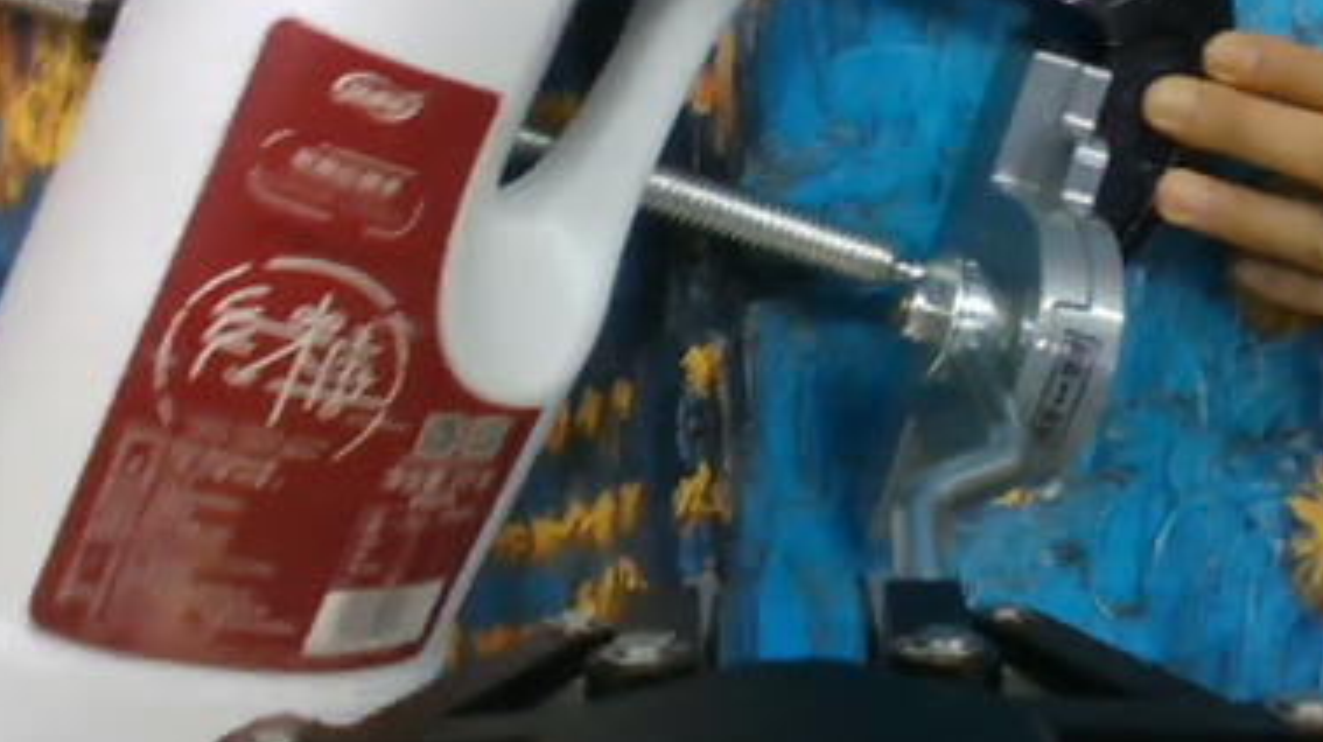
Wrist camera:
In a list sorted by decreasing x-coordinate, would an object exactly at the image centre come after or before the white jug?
Before.
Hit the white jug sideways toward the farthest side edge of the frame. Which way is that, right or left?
Right.
